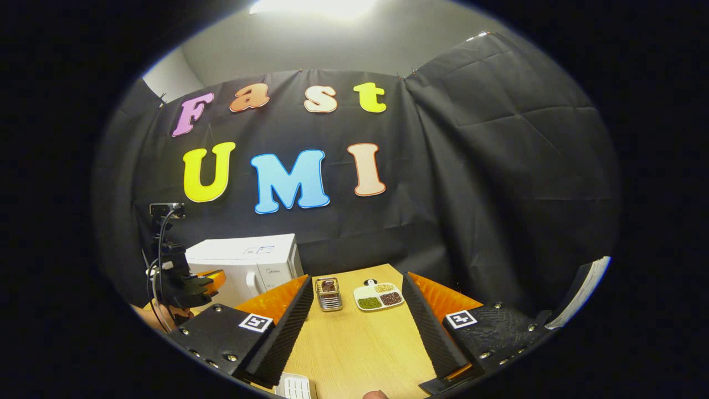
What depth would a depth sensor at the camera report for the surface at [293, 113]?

77.9 centimeters from the camera.

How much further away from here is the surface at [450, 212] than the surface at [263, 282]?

It's 39.9 centimeters farther away.

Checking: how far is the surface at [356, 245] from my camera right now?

It's 82.7 centimeters away.

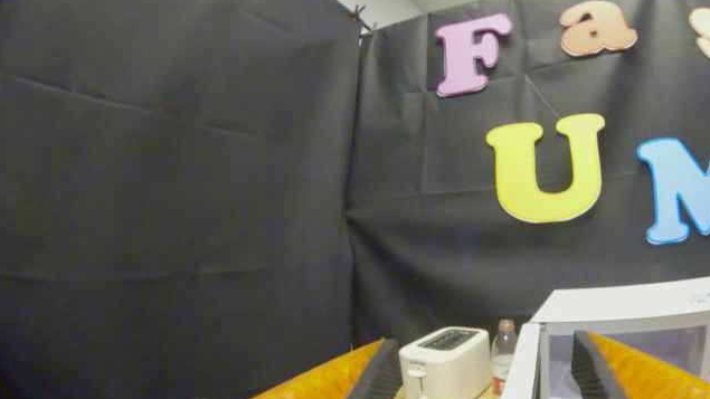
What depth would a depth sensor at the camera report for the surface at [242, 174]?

95.8 centimeters from the camera.

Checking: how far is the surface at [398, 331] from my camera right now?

It's 107.4 centimeters away.

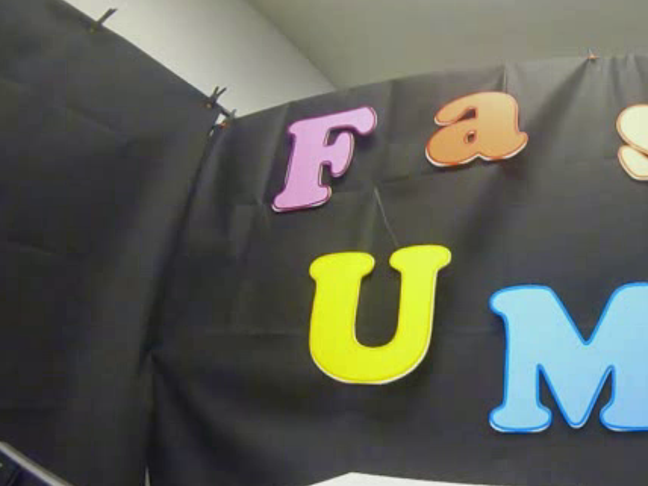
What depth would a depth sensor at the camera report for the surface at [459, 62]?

253.7 centimeters from the camera.

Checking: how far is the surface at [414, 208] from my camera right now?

It's 106.2 centimeters away.

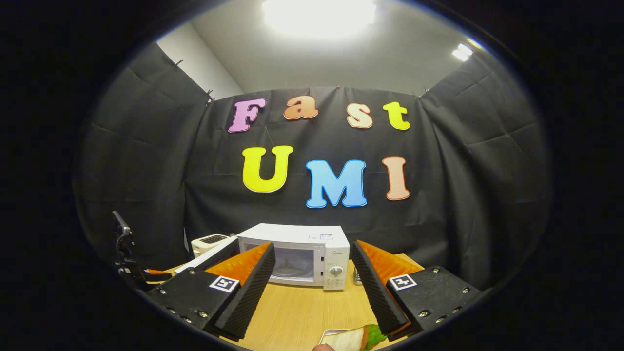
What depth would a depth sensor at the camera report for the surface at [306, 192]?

87.7 centimeters from the camera.

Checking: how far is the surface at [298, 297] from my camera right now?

It's 39.4 centimeters away.

